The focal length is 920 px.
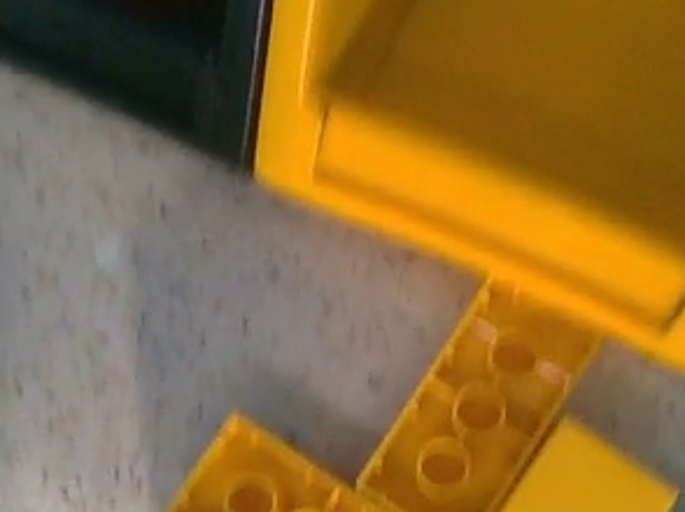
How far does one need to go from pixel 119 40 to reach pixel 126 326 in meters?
0.08

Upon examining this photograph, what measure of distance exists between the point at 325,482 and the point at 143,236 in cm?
8.8

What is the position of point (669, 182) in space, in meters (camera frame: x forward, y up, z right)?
(0.240, 0.020, 0.087)

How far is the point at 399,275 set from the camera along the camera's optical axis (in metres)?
0.25

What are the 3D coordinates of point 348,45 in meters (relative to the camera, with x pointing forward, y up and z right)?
(0.219, 0.049, 0.002)

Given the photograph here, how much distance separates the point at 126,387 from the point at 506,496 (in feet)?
0.35

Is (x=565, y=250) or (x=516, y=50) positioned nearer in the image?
(x=565, y=250)

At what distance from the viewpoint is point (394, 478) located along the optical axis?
21.8cm

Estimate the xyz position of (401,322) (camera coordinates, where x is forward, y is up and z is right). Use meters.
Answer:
(0.246, -0.018, 0.016)

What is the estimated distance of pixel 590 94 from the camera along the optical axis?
247mm

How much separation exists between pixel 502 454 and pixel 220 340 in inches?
3.28

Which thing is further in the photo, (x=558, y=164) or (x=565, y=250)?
(x=558, y=164)

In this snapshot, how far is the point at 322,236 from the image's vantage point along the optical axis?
25.3 cm

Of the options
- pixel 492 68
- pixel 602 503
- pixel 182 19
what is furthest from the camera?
pixel 492 68

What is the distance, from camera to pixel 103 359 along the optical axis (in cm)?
25.3

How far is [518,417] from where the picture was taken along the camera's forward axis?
21.7 centimetres

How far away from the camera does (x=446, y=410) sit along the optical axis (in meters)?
0.22

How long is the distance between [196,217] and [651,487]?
0.14 metres

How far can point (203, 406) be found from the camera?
0.812ft

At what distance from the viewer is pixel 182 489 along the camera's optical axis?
0.22 meters

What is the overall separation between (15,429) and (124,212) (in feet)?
0.22

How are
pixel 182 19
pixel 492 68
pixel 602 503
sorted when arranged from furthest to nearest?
pixel 492 68 → pixel 182 19 → pixel 602 503

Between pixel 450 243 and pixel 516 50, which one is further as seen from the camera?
pixel 516 50
